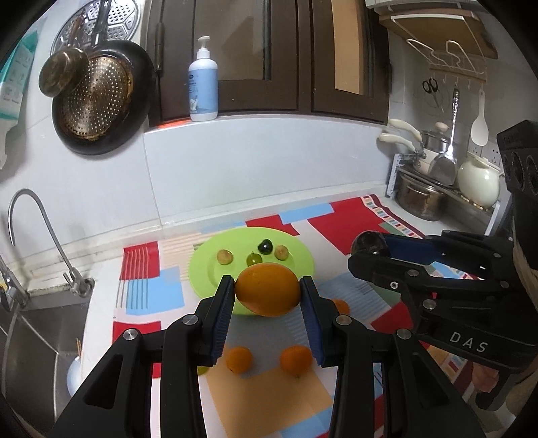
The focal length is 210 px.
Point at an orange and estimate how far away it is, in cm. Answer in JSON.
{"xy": [268, 289], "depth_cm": 10.8}
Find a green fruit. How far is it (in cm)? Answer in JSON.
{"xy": [255, 257], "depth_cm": 35.8}
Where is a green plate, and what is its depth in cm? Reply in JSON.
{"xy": [206, 273], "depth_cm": 34.3}
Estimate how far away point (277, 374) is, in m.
0.21
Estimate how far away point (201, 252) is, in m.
0.38
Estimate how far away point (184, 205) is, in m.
0.42
